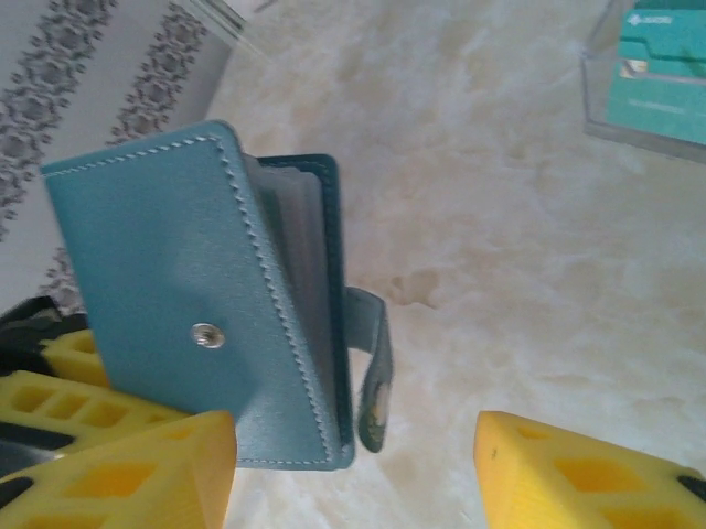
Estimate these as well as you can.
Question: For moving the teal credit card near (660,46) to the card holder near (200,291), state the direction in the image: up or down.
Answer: down

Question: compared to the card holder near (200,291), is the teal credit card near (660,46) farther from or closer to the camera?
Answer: farther

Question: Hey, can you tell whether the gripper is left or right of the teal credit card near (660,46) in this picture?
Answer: left

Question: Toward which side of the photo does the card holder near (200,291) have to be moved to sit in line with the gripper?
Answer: right

